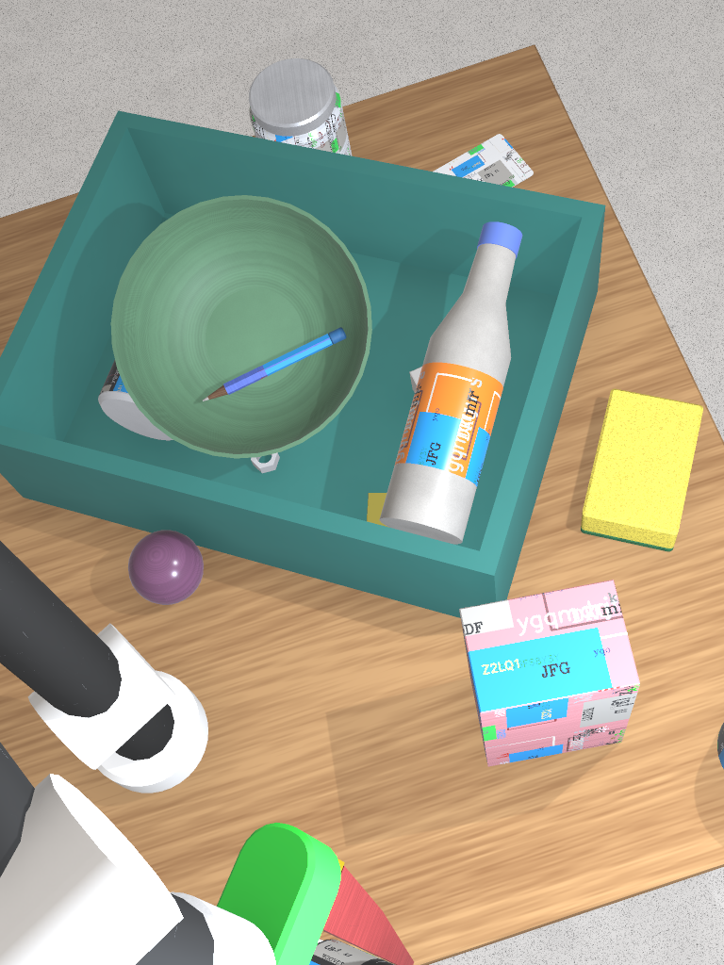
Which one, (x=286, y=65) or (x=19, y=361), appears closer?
(x=19, y=361)

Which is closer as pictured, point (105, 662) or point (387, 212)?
point (105, 662)

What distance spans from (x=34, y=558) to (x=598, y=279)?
0.50 meters

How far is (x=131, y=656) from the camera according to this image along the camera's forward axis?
0.81 metres

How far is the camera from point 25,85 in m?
2.46

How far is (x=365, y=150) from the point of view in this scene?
1.14 meters

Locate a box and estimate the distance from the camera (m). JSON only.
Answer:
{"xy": [551, 672], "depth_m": 0.761}

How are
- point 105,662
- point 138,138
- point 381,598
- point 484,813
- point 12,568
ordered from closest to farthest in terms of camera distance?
point 12,568
point 105,662
point 484,813
point 381,598
point 138,138

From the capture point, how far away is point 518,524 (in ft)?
2.95

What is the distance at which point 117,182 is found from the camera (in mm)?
1030

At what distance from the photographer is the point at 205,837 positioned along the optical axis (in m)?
0.91

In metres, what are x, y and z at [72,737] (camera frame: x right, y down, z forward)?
(-0.181, 0.159, 0.796)

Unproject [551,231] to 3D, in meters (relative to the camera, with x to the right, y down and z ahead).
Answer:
(0.144, -0.191, 0.967)

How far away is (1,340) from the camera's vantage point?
3.611 feet

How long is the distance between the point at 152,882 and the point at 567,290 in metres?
0.60

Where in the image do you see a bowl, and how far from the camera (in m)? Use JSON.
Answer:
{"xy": [237, 320], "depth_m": 0.995}

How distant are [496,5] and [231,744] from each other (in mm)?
1860

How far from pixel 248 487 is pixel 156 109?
1.58 metres

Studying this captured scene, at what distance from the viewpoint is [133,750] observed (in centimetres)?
87.6
